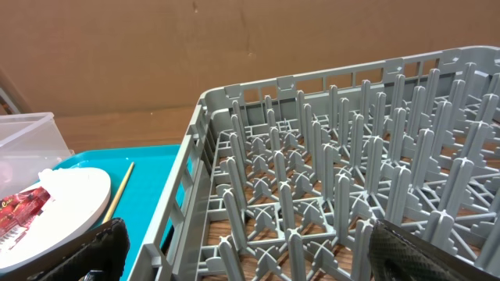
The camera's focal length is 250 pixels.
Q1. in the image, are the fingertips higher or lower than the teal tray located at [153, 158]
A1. lower

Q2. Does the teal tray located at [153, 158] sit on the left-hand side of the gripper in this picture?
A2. yes

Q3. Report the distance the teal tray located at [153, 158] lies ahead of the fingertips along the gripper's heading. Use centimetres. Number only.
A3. 34.7

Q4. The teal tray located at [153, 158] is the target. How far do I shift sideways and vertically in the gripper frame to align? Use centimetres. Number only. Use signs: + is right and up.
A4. -18.1, -16.1

